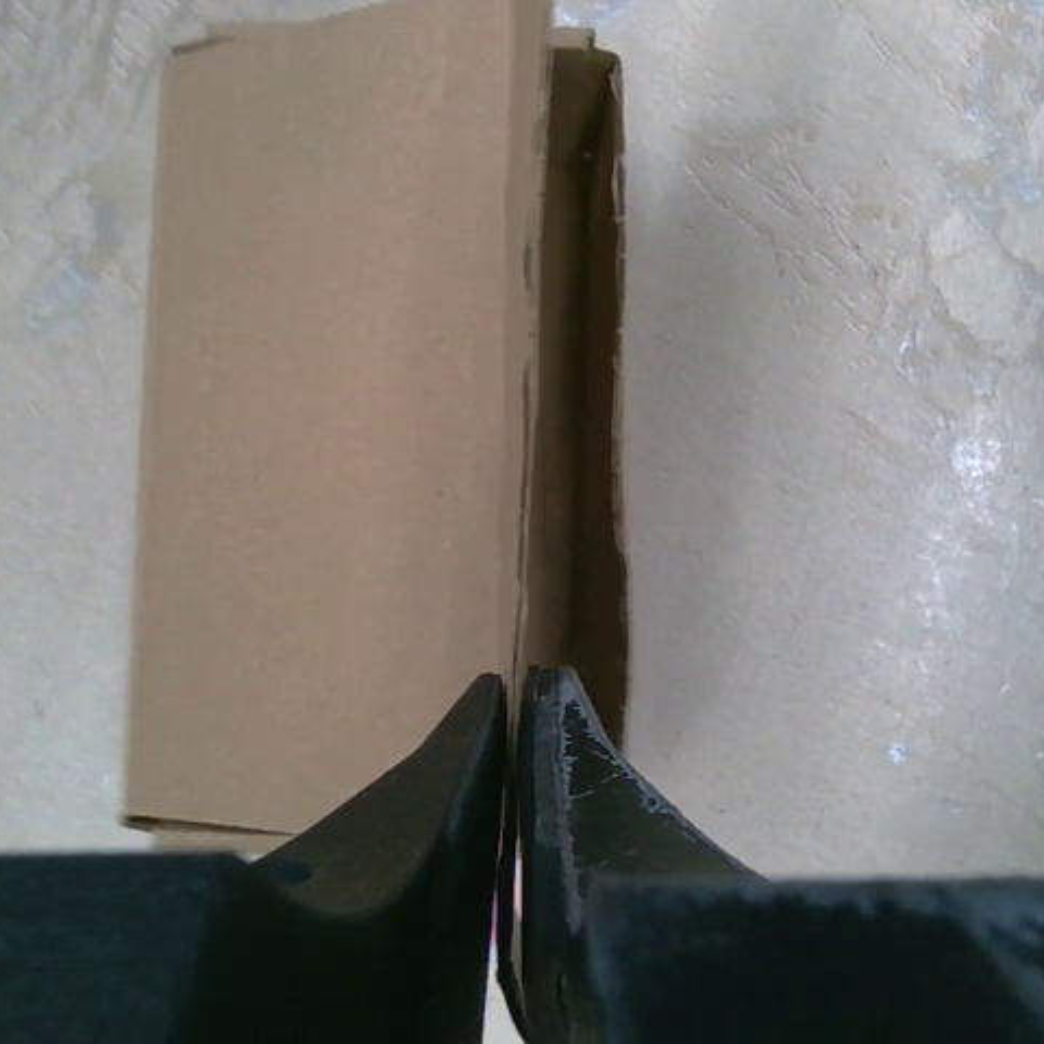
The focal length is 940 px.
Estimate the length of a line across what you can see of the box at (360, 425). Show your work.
True size ≈ 11.8 cm
Opposite edges: (144, 425), (616, 425)
Size in pixels = 616 − 144 = 472 px
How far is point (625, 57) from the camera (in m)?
0.264
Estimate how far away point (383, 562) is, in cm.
18.2
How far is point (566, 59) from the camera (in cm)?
21.8
